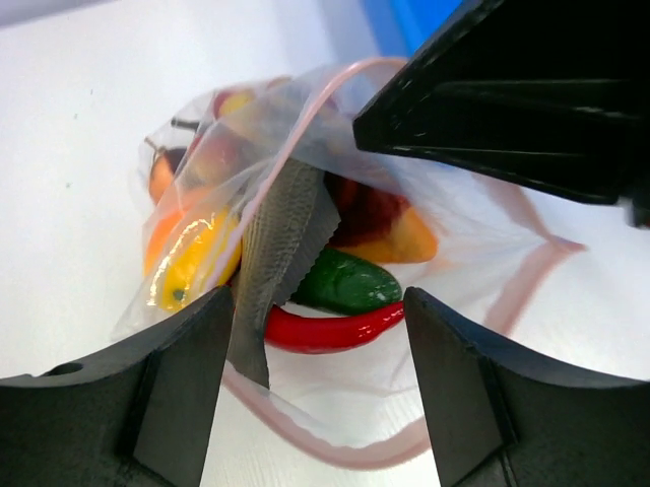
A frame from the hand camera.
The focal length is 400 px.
A ruler laid along the green cucumber would read about 5.5 centimeters.
Side to side, the width of the green cucumber is about 3.6 centimeters.
Given the green cucumber and the bag, the farther one from the lens is the bag.
